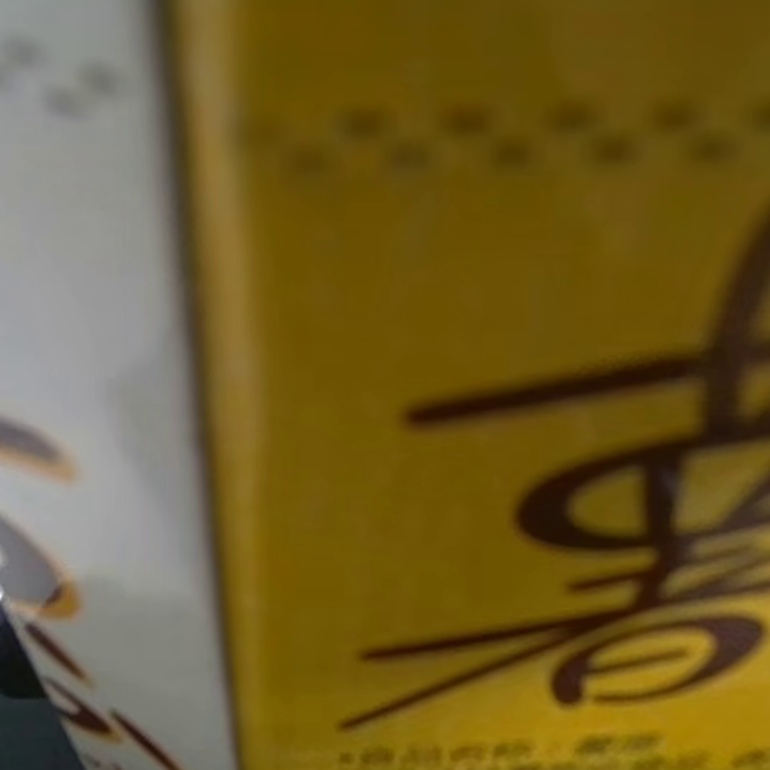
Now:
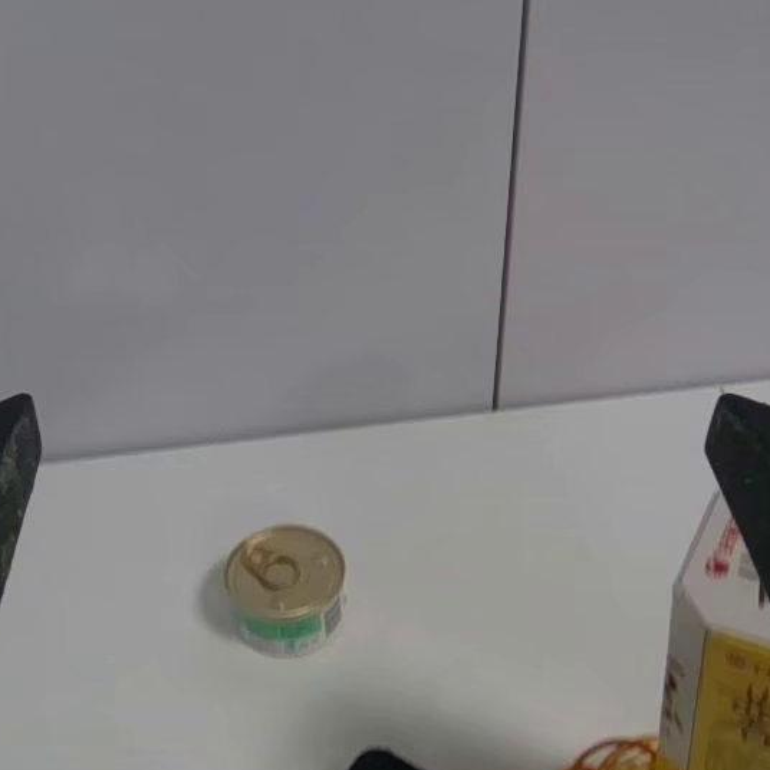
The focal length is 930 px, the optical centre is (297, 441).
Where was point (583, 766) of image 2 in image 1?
out of view
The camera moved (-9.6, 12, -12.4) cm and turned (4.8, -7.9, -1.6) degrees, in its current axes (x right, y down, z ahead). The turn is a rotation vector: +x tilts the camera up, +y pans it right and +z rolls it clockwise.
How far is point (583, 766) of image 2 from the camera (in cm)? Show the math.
Same point in image 1: out of view, so can't triangulate
Depth by eye ≈ 40.8 cm
